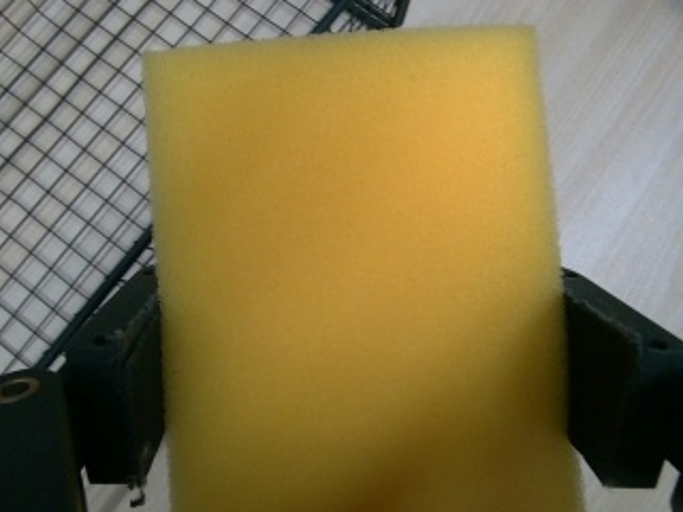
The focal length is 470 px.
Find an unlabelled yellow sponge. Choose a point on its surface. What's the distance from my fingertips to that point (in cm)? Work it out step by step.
Where the fingertips would meet: at (351, 286), depth ≈ 11.4 cm
Unlabelled yellow sponge: at (355, 280), depth ≈ 7.4 cm
Ahead = object depth - fingertip depth = 7.4 - 11.4 = -4.0 cm
Right of the fingertips ≈ -0.3 cm
Down from the fingertips ≈ -0.4 cm
Distance = sqrt(ahead^2 + right^2 + down^2) = sqrt((-4.0)^2 + (-0.3)^2 + (-0.4)^2) = 4.0 cm
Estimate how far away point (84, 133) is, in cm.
21.9
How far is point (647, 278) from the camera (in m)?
0.21
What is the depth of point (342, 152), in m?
0.07
